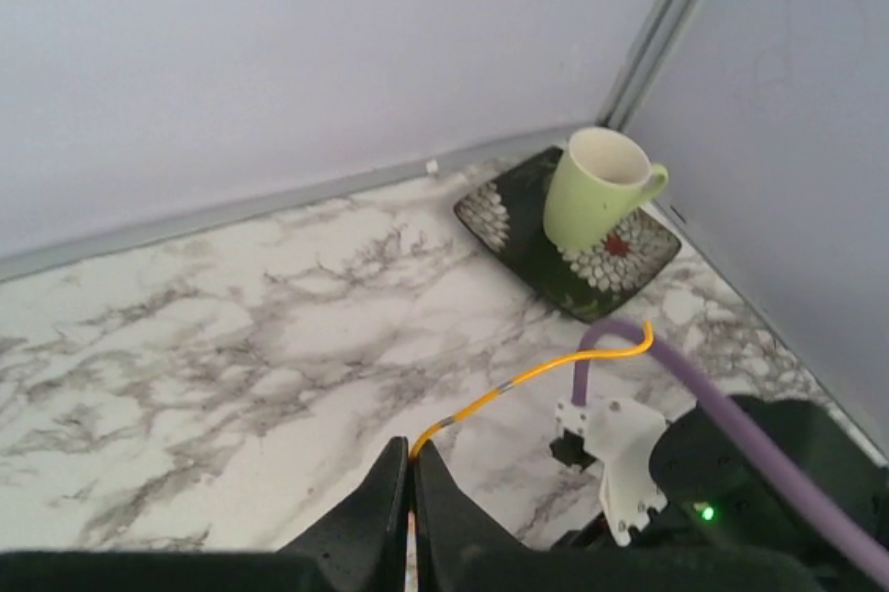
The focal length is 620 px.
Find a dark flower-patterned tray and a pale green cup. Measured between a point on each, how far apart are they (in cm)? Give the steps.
Dark flower-patterned tray: at (588, 283), depth ≈ 63.2 cm
Pale green cup: at (585, 212), depth ≈ 59.4 cm
Offset across the image ≈ 6.4 cm
Depth offset = 63.2 - 59.4 = 3.8 cm
Total distance = √(offset across the image² + depth offset²) = √(6.4² + 3.8²) = 7.4 cm
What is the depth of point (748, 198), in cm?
71.6
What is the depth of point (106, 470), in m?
0.45
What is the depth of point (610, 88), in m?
0.80
